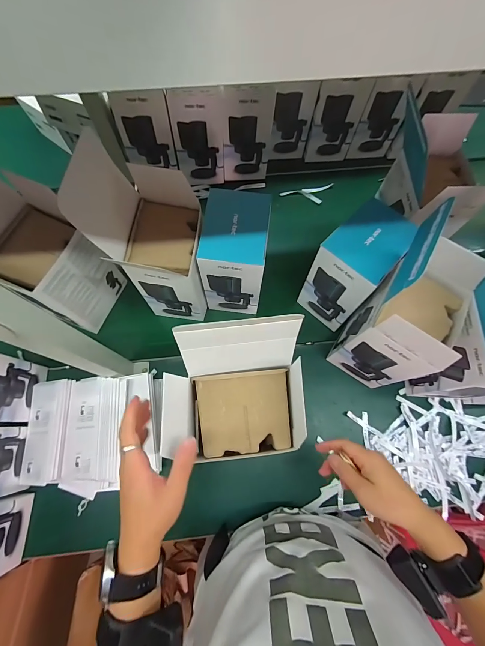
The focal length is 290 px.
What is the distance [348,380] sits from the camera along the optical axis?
65.2 centimetres

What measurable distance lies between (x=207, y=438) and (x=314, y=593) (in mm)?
200

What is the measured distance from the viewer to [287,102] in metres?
0.695

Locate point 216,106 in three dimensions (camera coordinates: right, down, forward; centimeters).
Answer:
(-5.6, -46.1, 62.3)

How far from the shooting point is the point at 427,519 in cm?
34.2

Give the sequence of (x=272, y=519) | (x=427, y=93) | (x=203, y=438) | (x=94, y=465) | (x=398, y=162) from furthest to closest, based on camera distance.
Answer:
(x=427, y=93), (x=398, y=162), (x=94, y=465), (x=272, y=519), (x=203, y=438)

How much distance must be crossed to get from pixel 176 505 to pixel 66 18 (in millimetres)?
378

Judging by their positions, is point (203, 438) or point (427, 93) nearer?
point (203, 438)

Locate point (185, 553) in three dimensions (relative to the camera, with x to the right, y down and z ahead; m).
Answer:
(-0.165, 0.665, 0.844)

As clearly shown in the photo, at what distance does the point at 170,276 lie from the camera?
19.19 inches

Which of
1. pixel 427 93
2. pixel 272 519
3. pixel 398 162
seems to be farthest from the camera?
pixel 427 93

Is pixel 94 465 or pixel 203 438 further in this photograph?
pixel 94 465

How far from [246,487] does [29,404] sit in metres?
0.462

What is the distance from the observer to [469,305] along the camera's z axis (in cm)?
46.0

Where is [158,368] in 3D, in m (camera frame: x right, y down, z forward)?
(-0.187, 0.101, 0.656)

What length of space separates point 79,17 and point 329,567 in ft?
1.553

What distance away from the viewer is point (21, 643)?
2.615 ft

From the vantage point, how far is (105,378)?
0.577 meters

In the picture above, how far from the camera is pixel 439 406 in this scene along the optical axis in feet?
2.052

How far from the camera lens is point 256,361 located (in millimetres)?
415

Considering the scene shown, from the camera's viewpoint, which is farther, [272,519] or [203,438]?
[272,519]

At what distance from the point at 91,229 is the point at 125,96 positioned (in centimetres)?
37.7

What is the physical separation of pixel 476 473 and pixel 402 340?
40.1cm
